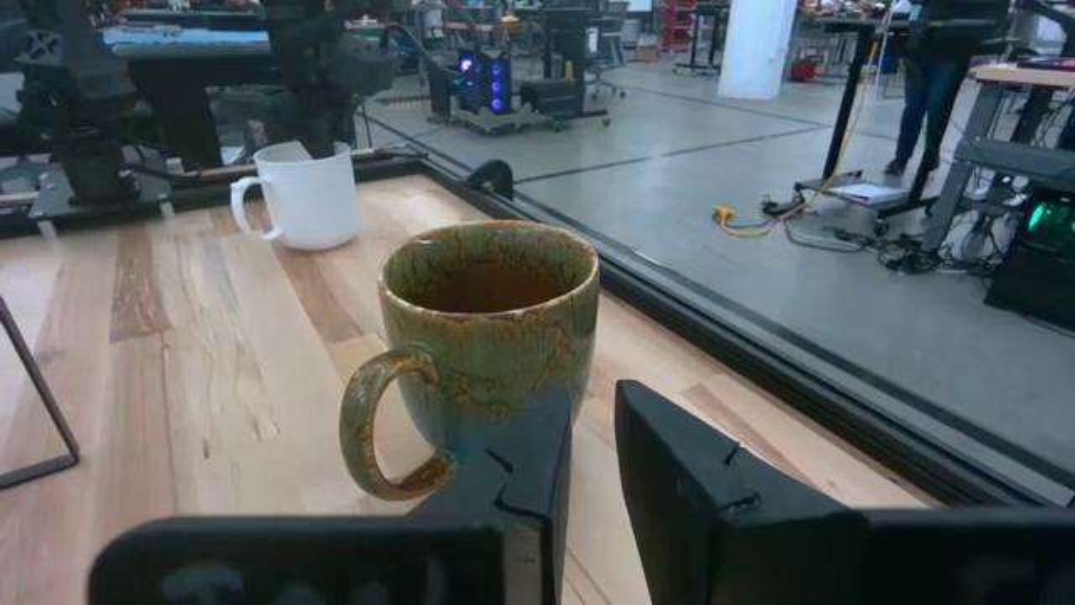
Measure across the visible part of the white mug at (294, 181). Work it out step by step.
Real size: about 10.4 cm
Opposite edges: (294, 142), (294, 247)
Apparent size = 247 - 142 = 105 px
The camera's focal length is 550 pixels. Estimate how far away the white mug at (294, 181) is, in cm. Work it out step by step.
Distance from the camera = focal length * real size / apparent size = 550 * 10.4 / 105 = 54.5 cm
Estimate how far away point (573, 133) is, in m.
5.06
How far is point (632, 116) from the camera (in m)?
5.53
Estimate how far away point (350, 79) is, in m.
0.49
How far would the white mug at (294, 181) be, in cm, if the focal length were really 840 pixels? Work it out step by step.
Distance from the camera = focal length * real size / apparent size = 840 * 10.4 / 105 = 83.2 cm
